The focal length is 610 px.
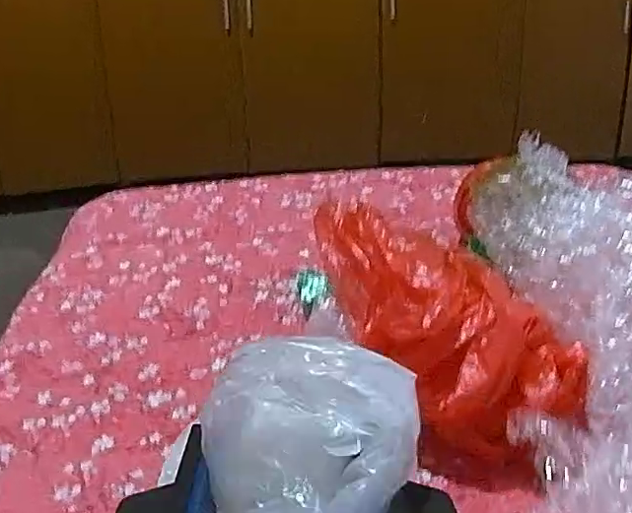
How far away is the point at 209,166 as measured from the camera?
1.72 metres

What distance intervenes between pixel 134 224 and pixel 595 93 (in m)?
1.63

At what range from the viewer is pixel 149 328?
1.174 ft

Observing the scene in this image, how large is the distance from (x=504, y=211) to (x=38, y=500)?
0.810 ft

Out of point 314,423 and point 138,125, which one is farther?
point 138,125

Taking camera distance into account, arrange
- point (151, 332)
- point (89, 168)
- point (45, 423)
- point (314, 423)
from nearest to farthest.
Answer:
1. point (314, 423)
2. point (45, 423)
3. point (151, 332)
4. point (89, 168)

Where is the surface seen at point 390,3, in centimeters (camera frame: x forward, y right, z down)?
(152.6, 20.5, -68.0)

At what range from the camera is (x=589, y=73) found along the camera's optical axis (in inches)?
64.88

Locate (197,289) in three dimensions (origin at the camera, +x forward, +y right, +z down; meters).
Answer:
(0.394, -0.078, 0.022)

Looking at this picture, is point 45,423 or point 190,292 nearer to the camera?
point 45,423

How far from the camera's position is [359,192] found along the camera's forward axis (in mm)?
523

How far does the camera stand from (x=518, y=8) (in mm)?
1547

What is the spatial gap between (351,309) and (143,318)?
15.7cm

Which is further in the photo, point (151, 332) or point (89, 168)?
point (89, 168)

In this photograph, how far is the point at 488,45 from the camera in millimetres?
1597

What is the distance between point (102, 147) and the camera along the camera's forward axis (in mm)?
1648

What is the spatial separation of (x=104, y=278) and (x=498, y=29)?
1494 mm

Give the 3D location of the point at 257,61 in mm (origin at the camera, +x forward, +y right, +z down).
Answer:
(1580, -153, -528)

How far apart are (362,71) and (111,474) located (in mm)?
1510

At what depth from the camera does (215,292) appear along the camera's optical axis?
391 mm

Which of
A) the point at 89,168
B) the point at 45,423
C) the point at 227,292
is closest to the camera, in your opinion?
the point at 45,423

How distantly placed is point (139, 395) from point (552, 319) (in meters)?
0.21

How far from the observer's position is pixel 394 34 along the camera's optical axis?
1.57 metres
